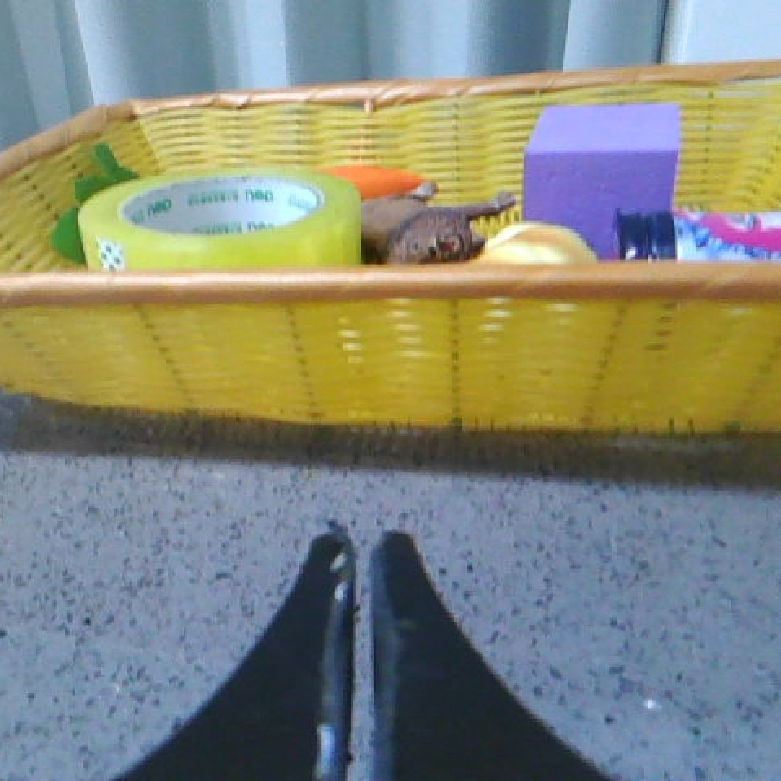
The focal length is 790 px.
Q: To separate the purple block at (599, 161) from the tape by inserting the gripper between them, on which side of the purple block at (599, 161) does it enter in the image, left or right?
A: Left.
Q: To extend this photo's scene beyond the tape, continuing away from the gripper, should I add canvas on the right or left edge?
A: Left.
